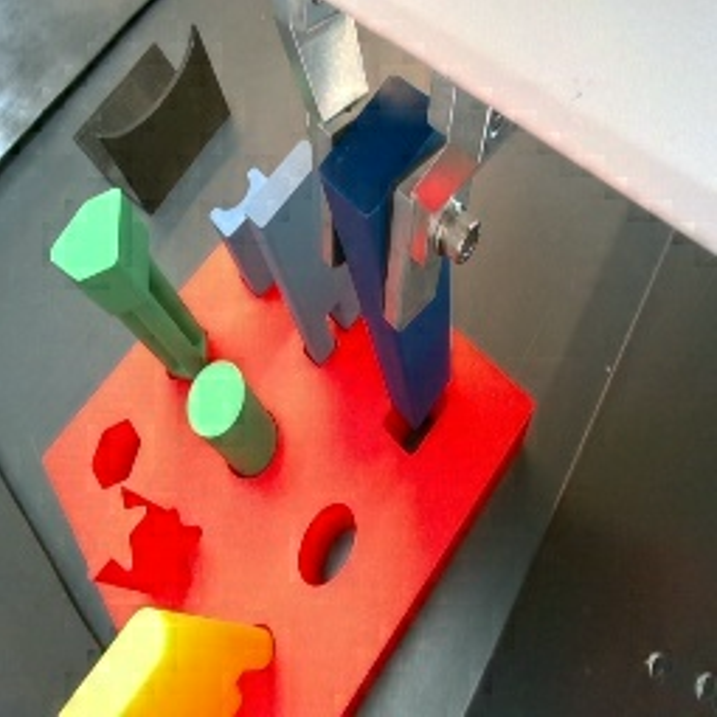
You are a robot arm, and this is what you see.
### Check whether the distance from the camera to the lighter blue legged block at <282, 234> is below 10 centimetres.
Nope.

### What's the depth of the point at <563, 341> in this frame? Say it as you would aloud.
Thirty-one centimetres.

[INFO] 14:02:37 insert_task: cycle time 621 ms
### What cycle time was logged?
The logged cycle time was 621 ms.

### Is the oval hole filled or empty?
It's empty.

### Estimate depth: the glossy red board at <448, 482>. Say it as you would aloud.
Twenty-four centimetres.

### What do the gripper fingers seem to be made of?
They seem to be made of metal.

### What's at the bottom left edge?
It's a yellow block with a wavy side.

